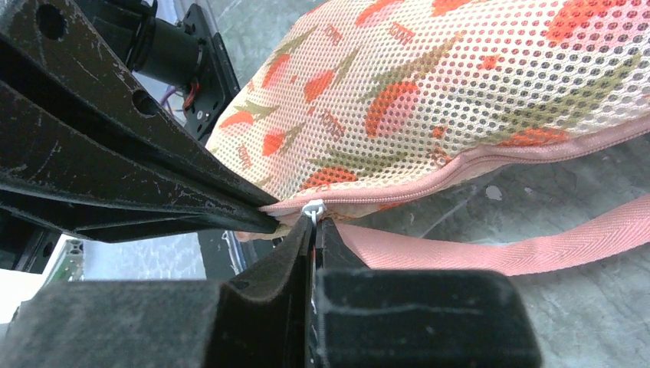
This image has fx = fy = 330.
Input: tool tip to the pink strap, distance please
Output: ~119 millimeters.
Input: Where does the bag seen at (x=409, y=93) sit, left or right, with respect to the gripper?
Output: Right.
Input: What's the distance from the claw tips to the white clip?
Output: ~10 millimeters.
